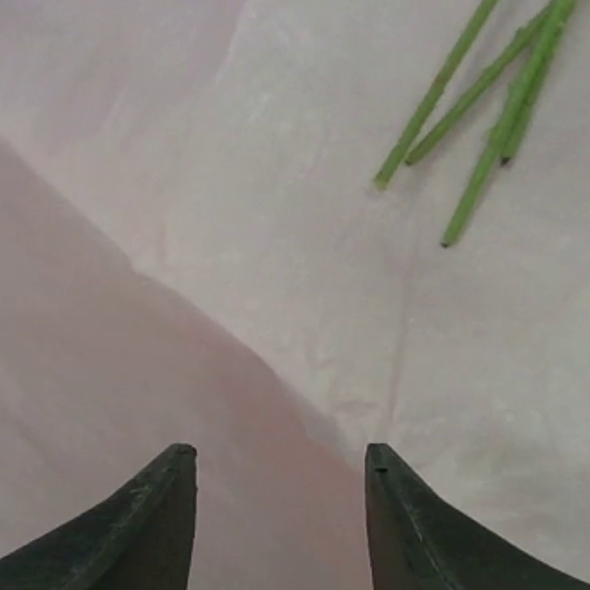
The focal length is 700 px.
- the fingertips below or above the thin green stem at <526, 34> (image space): Below.
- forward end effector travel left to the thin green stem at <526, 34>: 0.184 m.
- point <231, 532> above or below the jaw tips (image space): Below.
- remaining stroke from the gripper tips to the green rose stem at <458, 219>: 0.135 m.
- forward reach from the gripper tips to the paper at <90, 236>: 0.181 m.
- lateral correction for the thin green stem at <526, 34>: 0.090 m right.
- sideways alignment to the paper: 0.095 m left.
